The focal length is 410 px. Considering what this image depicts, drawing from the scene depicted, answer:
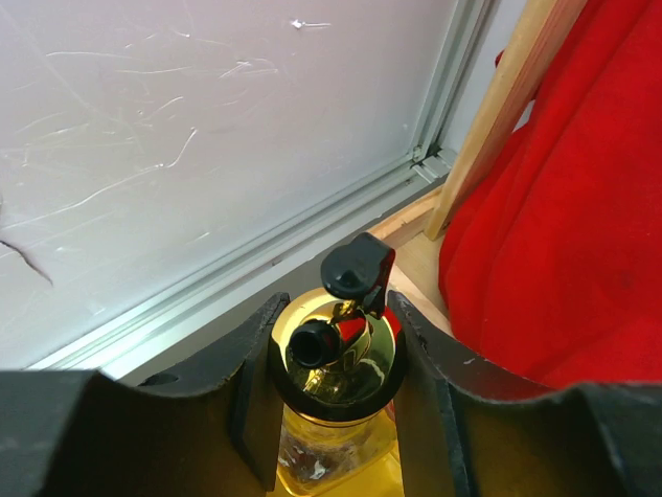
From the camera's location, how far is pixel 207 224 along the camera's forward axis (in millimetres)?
416

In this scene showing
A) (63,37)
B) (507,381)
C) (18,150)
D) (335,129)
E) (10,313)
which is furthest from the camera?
(335,129)

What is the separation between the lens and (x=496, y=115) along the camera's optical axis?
298 millimetres

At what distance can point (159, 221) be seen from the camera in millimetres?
369

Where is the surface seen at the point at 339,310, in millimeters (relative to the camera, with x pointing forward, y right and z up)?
(106, 2, -16)

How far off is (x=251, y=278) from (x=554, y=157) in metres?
0.298

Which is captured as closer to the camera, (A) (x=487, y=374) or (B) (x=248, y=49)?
(A) (x=487, y=374)

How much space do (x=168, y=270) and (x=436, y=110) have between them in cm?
37.6

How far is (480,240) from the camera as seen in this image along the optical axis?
0.301m

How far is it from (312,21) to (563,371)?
295 mm

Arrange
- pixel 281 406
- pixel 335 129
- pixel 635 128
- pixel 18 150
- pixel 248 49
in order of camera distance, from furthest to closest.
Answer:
1. pixel 335 129
2. pixel 248 49
3. pixel 18 150
4. pixel 635 128
5. pixel 281 406

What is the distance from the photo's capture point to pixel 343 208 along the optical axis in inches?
19.90

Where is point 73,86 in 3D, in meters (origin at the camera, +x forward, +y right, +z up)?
(0.243, -0.154, 0.097)

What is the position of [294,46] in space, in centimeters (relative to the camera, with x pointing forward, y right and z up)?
(32.5, -2.9, 16.1)

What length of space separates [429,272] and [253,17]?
276 millimetres

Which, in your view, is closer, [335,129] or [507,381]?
[507,381]

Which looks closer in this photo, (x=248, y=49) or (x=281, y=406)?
(x=281, y=406)

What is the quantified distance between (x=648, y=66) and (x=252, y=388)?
0.239 metres

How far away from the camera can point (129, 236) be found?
36.0 cm

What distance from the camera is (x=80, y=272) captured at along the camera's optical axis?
1.156ft

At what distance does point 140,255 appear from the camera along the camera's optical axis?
1.269 ft

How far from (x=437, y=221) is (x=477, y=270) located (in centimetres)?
12.8

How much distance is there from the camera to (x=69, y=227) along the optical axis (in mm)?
313
